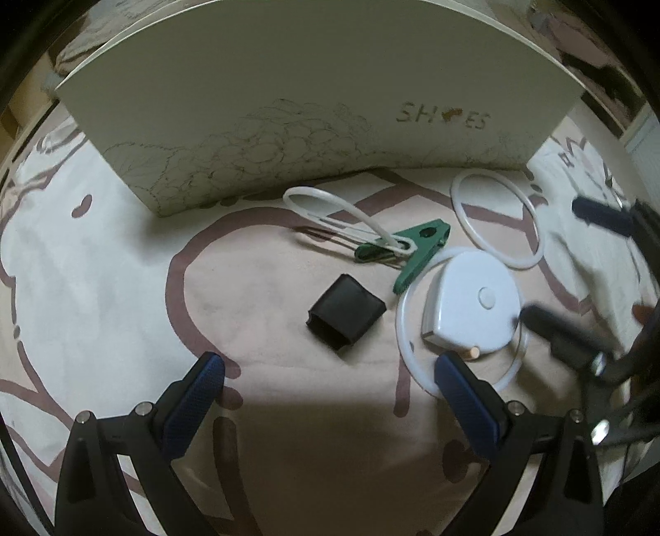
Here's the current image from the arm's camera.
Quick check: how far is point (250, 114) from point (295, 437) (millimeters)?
137 mm
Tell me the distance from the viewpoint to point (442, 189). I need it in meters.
Point (442, 189) sits about 0.141 m away.
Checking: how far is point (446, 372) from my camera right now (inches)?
3.6 in, roughly.
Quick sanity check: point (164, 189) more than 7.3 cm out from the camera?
Yep.
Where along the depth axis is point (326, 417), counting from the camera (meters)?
Depth: 0.094 m.
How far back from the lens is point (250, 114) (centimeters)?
The depth is 8.7 cm.
